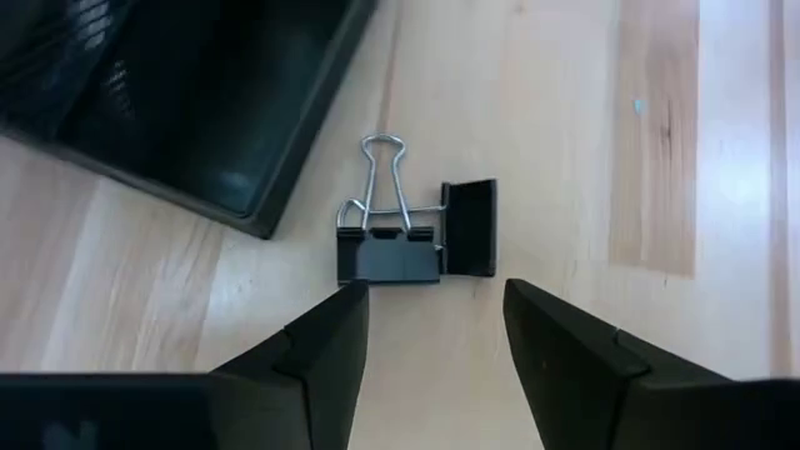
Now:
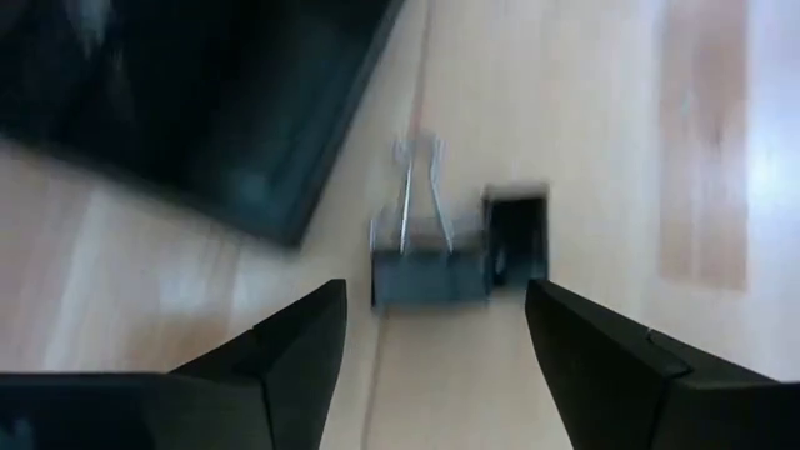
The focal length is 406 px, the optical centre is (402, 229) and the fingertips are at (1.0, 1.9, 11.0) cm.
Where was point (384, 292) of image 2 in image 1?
[346, 272]
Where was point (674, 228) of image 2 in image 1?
[623, 216]
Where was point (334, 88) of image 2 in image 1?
[308, 91]
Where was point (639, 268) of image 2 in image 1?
[589, 252]
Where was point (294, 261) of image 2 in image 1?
[268, 252]
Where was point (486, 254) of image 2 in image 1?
[442, 232]
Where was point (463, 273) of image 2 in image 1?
[418, 252]
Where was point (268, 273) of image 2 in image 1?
[245, 263]
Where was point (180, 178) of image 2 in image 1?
[173, 176]
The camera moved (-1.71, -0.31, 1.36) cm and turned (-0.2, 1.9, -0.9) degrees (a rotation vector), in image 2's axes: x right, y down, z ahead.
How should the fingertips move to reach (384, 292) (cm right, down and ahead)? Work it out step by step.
Match in image 1: (346, 272)
Lens distortion: small
Without the rotation = (346, 272) rotated by (0.2, -1.9, 0.9) degrees = (332, 270)
Parallax in x = 332 - 384 = -52 px
Pixels from centre = 332 - 402 = -70 px
Depth = (focal length * move right - pixels from centre * move ahead) / parallax = (406 * (-1.71) - (-70) * 1.36) / (-52) = (-694.26 - (-95.2)) / (-52) = -599.06 / (-52) = 11.5 cm
Right of the camera = (x - centre x) * depth / focal length = (384 - 402) * 11.5 / 406 = -0.5 cm
Down from the camera = (y - centre y) * depth / focal length = (292 - 229) * 11.5 / 406 = 1.8 cm
Offset = (right, down, depth) - fingertips = (-0.5, 1.8, 11.5) - (1.0, 1.9, 11.0) = (-1.5, -0.1, 0.5) cm
Between the fingers? maybe
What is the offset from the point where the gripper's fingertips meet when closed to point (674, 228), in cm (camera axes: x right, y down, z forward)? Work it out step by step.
Match in image 1: (623, 216)
Lens distortion: small
Without the rotation = (623, 216) rotated by (0.2, -1.9, 0.9) degrees = (606, 218)
Parallax in x = 606 - 674 = -68 px
Pixels from centre = 606 - 402 = 204 px
Depth = (focal length * move right - pixels from centre * move ahead) / parallax = (406 * (-1.71) - 204 * 1.36) / (-68) = (-694.26 - 277.44) / (-68) = -971.7 / (-68) = 14.3 cm
Right of the camera = (x - centre x) * depth / focal length = (674 - 402) * 14.3 / 406 = 9.6 cm
Down from the camera = (y - centre y) * depth / focal length = (228 - 229) * 14.3 / 406 = 0.0 cm
Offset = (right, down, depth) - fingertips = (9.6, 0.0, 14.3) - (1.0, 1.9, 11.0) = (8.6, -1.9, 3.3) cm
Between the fingers? no
